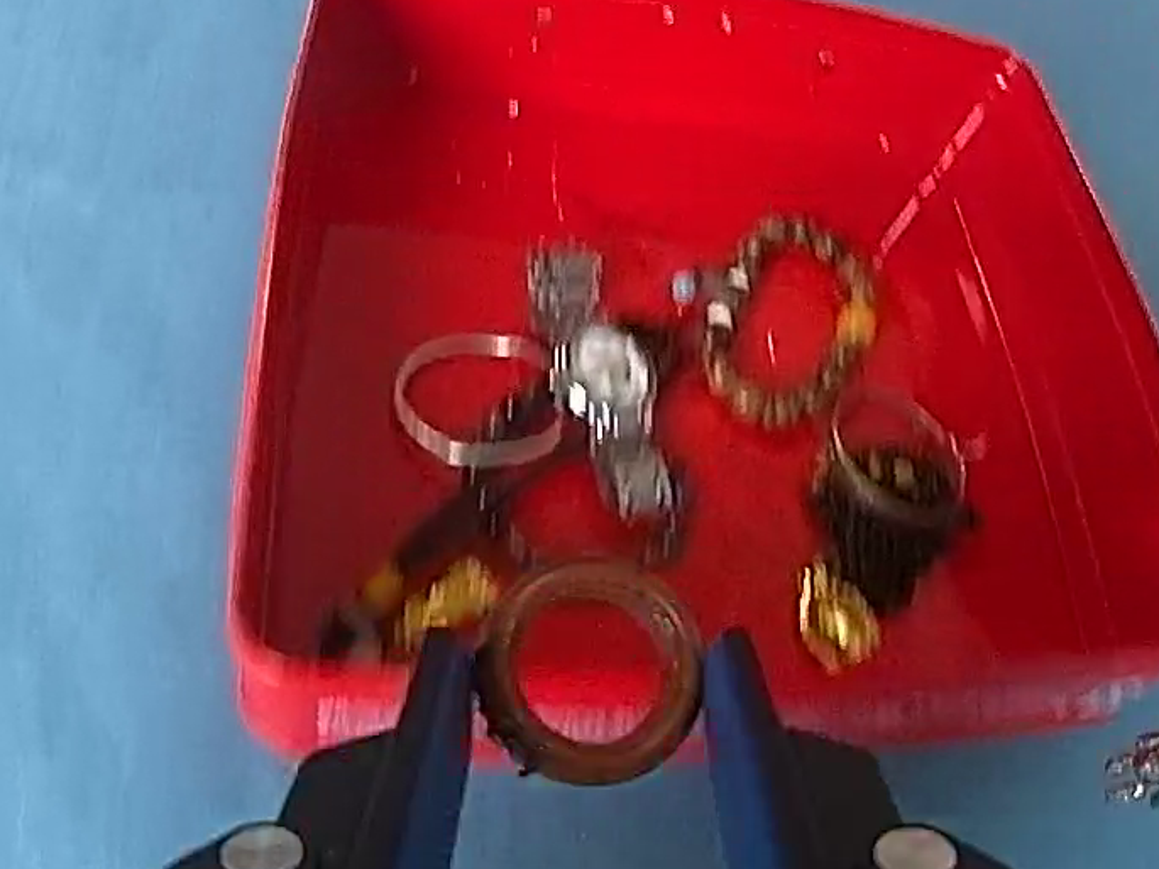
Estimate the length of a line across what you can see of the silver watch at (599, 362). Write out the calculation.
True size ≈ 8.4 cm
Endpoints: (548, 249), (668, 516)
Apparent size = √((668 - 548)² + (516 - 249)²) = 293 px
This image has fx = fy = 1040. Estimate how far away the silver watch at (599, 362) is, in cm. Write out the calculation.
Distance from the camera = focal length · true size / apparent size = 1040 · 8.4 / 293 = 29.8 cm
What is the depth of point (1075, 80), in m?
0.481
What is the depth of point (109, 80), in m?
0.324
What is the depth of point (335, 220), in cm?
31.0
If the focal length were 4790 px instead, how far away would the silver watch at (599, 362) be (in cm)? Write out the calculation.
Distance from the camera = focal length · true size / apparent size = 4790 · 8.4 / 293 = 137.3 cm
